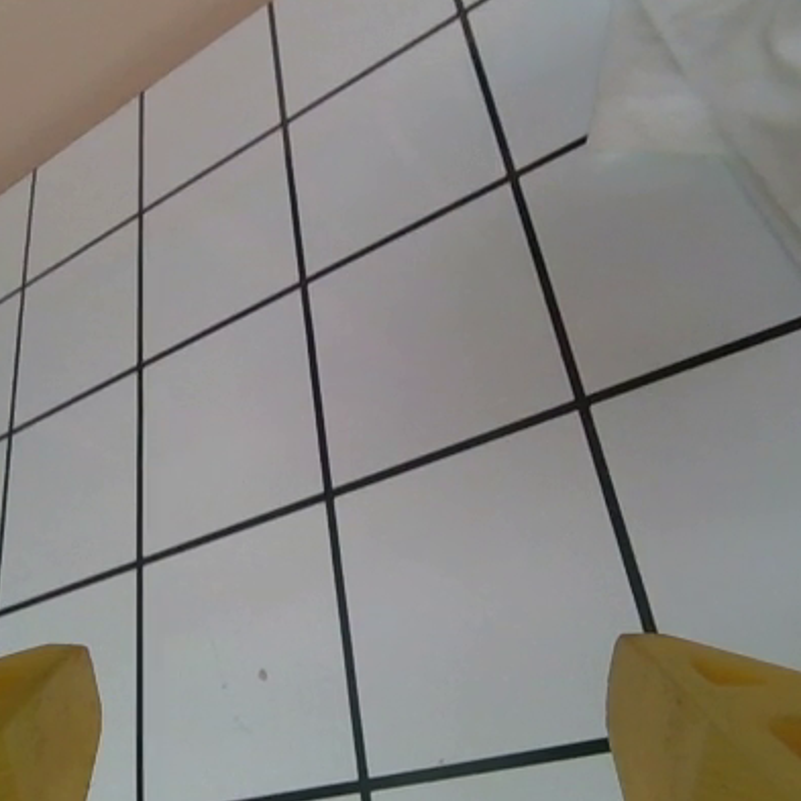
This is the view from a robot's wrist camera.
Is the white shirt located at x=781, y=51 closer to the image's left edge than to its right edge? No.
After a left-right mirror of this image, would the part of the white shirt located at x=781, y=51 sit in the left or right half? Left.
